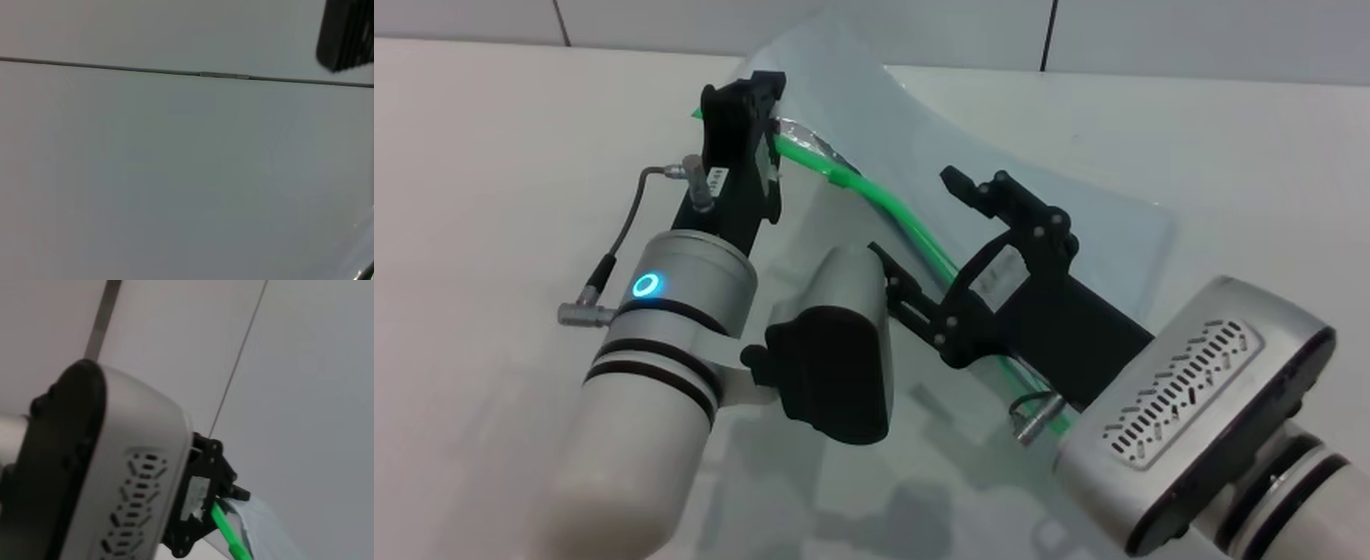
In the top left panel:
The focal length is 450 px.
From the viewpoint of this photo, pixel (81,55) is 40 centimetres away.
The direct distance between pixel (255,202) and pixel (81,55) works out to 20 centimetres.
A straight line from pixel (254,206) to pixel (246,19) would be 17 centimetres long.
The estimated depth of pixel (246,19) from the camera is 41 centimetres.
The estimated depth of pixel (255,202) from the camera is 40 centimetres.
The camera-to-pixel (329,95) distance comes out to 42 centimetres.
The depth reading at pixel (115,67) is 40 centimetres.
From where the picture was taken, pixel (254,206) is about 40 centimetres away.
